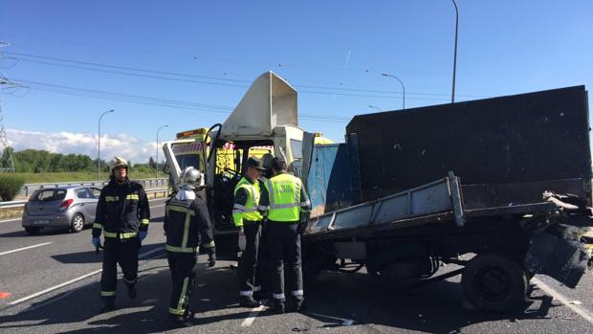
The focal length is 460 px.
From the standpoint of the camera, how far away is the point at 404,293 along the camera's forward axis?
248 inches

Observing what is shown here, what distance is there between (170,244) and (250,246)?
3.41 feet

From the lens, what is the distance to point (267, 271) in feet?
20.3

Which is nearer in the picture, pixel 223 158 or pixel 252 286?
pixel 252 286

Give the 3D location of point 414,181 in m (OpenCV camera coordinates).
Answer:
(1.78, 0.22, 6.98)

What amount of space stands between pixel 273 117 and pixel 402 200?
2.55 metres

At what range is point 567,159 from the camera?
5820 millimetres

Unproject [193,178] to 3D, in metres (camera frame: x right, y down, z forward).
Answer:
(-1.17, 0.13, 5.29)

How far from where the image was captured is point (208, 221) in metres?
5.23

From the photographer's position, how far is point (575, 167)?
5.82 metres

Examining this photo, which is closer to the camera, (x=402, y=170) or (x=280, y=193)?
(x=280, y=193)

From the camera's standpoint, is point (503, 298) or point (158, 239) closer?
point (503, 298)

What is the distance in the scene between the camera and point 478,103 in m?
6.38

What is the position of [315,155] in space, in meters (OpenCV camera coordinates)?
(0.26, -0.16, 6.58)

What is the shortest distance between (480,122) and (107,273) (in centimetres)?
526

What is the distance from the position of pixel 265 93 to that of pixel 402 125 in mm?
2117

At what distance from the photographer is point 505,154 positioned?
622cm

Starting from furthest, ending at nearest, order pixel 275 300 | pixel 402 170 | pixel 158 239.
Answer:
pixel 158 239, pixel 402 170, pixel 275 300

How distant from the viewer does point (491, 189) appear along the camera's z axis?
640 centimetres

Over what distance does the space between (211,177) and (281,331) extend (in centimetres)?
291

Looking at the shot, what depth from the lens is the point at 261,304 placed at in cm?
588

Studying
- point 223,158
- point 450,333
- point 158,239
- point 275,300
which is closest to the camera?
point 450,333

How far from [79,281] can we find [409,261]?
507 cm
